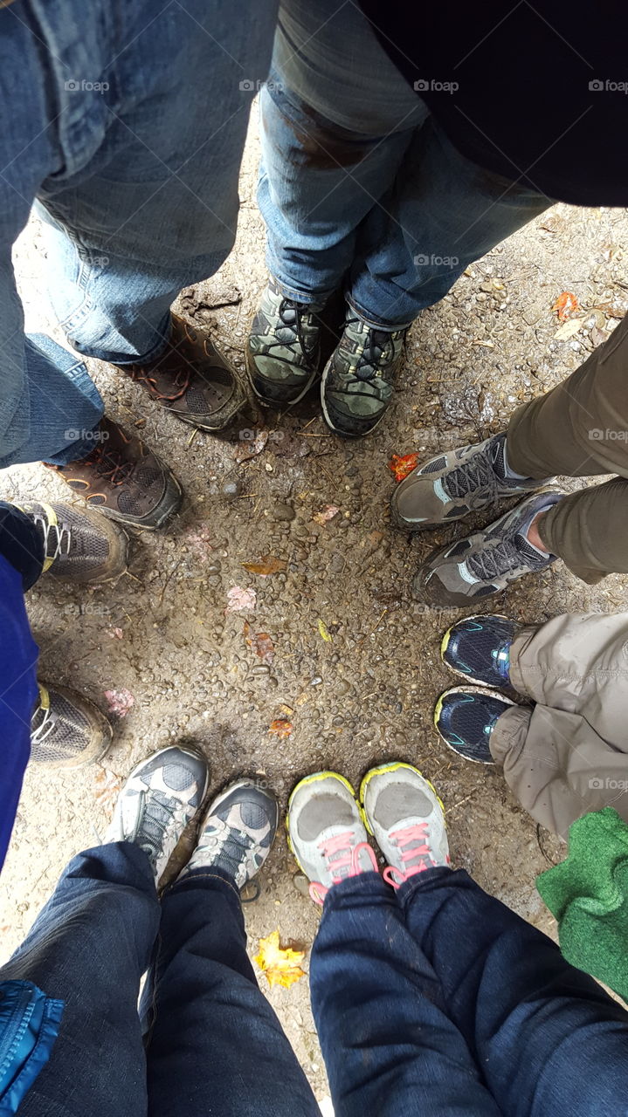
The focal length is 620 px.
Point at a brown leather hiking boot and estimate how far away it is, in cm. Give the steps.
Pixel: (124, 479)
Edge pixels: (88, 455), (175, 513)
Size in pixels = √((175 - 88)² + (513 - 455)²) = 105 px
Real size ≈ 16.3 cm
Depth = focal length × real size / size in pixels = 620 × 16.3 / 105 = 96.2 cm
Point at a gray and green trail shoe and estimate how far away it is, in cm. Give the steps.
Pixel: (457, 486)
Edge pixels: (391, 510), (550, 477)
Size in pixels = √((550 - 391)² + (510 - 477)²) = 162 px
Real size ≈ 26.4 cm
Depth = focal length × real size / size in pixels = 620 × 26.4 / 162 = 101.0 cm
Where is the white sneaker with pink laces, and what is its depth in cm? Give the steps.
Pixel: (327, 832)
Edge pixels: (316, 772), (336, 884)
Size in pixels = √((336 - 316)² + (884 - 772)²) = 114 px
Real size ≈ 18.5 cm
Depth = focal length × real size / size in pixels = 620 × 18.5 / 114 = 100.6 cm
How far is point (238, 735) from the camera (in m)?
1.061
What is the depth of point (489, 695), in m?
1.068
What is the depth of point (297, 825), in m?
1.021
